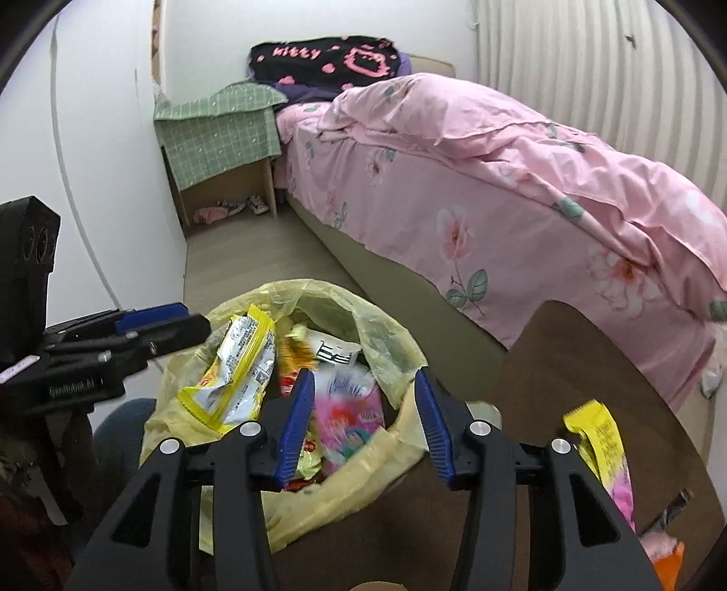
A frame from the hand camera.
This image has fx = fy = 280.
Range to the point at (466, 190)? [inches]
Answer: 16.8 in
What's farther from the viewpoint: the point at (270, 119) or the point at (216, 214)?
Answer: the point at (216, 214)
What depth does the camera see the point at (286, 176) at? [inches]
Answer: 54.5 in
